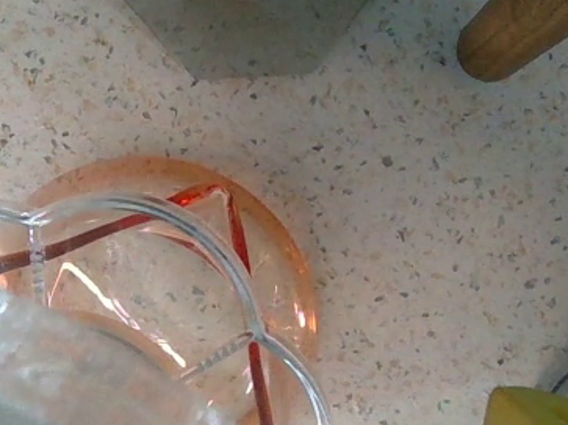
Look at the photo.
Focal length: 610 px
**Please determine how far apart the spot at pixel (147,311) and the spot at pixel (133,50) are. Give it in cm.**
8.4

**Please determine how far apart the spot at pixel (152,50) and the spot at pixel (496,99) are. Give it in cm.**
11.1

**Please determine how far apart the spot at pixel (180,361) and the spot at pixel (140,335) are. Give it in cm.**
1.6

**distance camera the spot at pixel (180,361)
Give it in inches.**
7.9

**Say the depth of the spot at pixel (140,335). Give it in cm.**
19.9

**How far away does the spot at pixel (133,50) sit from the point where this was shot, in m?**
0.191

